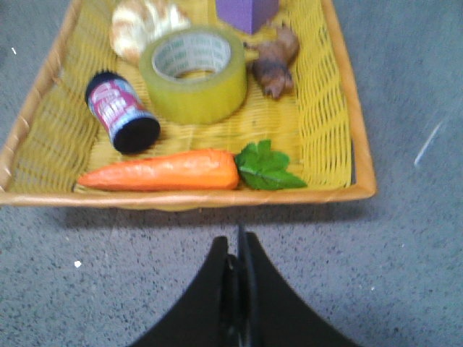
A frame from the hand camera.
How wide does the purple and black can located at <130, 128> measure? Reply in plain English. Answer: Roughly 4.2 centimeters.
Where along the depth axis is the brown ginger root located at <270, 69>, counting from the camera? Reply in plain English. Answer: The brown ginger root located at <270, 69> sits about 38.5 centimeters away.
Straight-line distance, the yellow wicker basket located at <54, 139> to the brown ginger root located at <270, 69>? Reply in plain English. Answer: Estimated: 22.5 centimeters.
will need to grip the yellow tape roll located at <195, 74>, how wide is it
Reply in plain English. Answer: roughly 9.9 centimeters
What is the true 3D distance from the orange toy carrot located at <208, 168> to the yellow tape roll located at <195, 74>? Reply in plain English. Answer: They're about 17.2 centimeters apart.
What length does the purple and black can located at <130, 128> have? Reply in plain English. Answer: Around 8.6 centimeters long.
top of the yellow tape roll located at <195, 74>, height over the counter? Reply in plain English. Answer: It reaches 6.2 centimeters.
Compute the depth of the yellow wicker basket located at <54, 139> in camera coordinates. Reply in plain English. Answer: Roughly 32.3 centimeters from the viewpoint.
